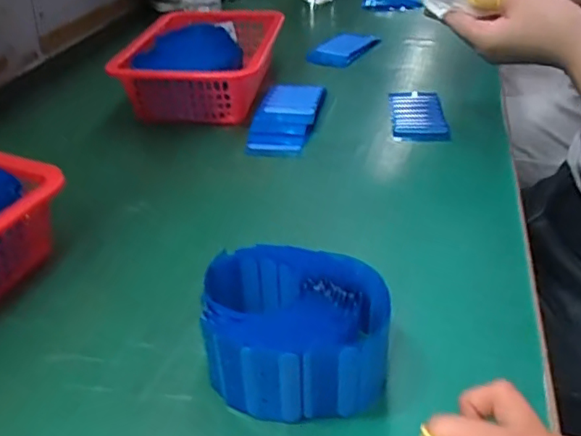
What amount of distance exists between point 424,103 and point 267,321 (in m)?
0.41

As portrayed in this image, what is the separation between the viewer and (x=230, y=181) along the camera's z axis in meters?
0.57

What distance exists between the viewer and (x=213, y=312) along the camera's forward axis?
0.948 ft

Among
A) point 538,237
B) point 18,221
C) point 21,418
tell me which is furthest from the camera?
point 538,237

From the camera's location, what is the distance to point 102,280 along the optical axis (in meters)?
0.40

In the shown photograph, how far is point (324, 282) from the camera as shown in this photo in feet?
1.00

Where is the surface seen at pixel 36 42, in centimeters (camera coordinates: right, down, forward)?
(-34.2, -23.7, 76.0)

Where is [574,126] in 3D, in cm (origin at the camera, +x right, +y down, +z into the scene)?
(50.7, -16.4, 101.3)

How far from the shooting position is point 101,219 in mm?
458

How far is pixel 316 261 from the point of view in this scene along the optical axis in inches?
12.57

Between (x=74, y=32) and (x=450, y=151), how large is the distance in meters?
0.63

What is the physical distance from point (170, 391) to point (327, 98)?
41.7 centimetres

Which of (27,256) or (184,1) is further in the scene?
(184,1)

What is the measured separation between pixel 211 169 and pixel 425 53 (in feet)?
1.21

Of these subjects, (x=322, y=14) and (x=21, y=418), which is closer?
(x=21, y=418)

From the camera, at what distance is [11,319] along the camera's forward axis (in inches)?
14.52

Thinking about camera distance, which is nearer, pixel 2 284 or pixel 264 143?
pixel 2 284

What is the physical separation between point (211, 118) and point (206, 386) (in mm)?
338

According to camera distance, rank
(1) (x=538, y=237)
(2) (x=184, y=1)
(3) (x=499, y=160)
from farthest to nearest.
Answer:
(2) (x=184, y=1) → (1) (x=538, y=237) → (3) (x=499, y=160)

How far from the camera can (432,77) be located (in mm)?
686

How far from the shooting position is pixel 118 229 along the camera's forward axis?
0.44 meters

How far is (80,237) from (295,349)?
0.790 feet

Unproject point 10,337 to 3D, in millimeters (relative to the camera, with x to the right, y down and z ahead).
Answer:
(-174, 75, 353)
